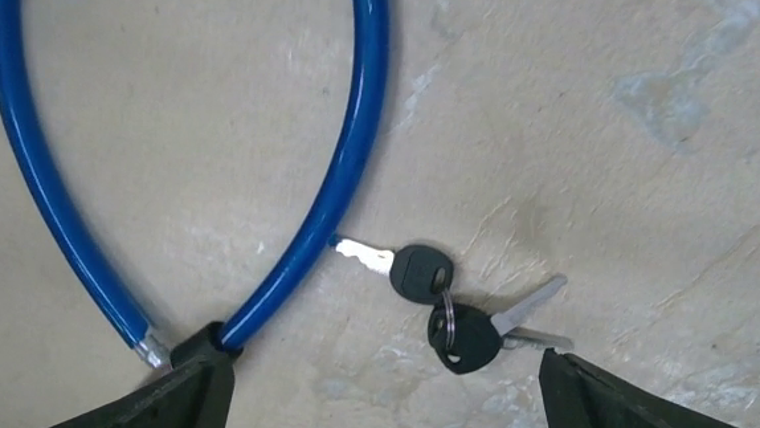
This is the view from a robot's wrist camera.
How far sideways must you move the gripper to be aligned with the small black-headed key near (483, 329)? Right by 36 millimetres
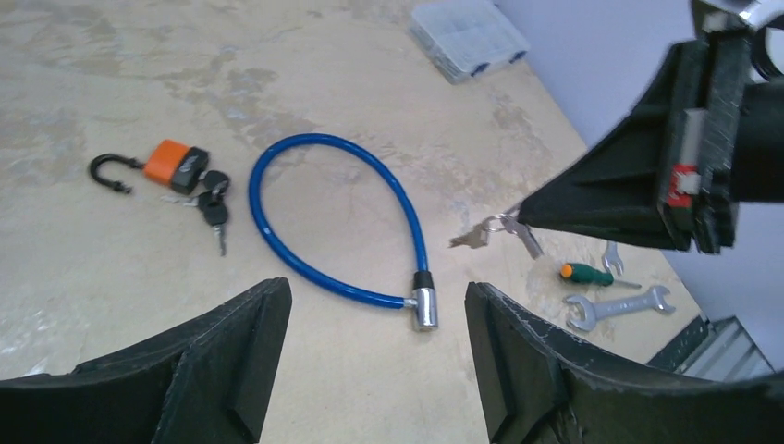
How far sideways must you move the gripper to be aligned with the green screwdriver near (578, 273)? Right by 240 millimetres
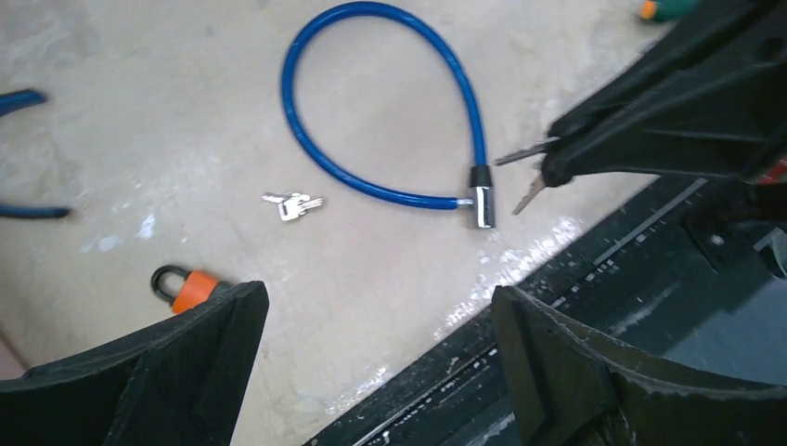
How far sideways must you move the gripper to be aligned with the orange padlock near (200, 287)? Left by 166 millimetres
